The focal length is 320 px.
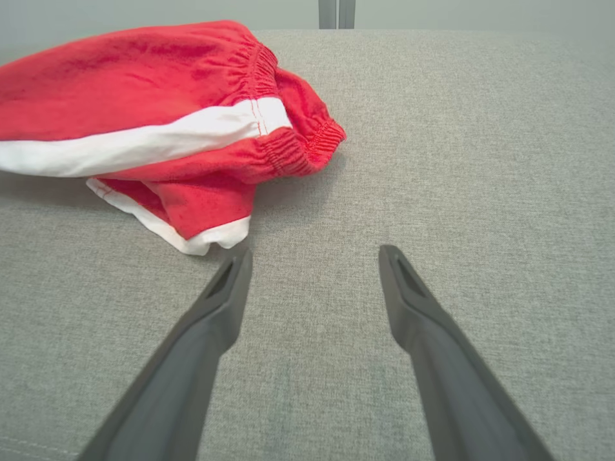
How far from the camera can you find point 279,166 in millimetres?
174

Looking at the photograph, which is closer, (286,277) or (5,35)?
(286,277)

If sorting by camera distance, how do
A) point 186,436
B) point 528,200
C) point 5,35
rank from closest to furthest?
point 186,436 → point 528,200 → point 5,35

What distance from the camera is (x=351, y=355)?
0.165m

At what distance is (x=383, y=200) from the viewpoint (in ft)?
0.689

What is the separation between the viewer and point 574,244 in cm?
18.9

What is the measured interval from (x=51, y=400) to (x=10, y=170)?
0.140 meters

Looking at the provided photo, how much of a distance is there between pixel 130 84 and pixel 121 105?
1.5 cm

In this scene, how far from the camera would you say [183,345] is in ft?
0.223

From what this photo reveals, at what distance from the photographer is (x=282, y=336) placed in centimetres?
17.1

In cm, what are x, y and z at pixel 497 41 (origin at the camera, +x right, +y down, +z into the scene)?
(21.5, -21.3, 35.0)

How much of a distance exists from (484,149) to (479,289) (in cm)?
11.5

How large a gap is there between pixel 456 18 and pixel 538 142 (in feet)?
1.768

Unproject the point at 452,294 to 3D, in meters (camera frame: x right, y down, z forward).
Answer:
(0.080, 0.036, 0.176)

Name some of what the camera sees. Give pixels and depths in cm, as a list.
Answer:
- white-trimmed hem (201,241): 17.5 cm

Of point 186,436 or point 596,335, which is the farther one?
point 596,335

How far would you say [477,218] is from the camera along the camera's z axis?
201mm

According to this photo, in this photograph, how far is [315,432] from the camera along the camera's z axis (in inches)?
6.02
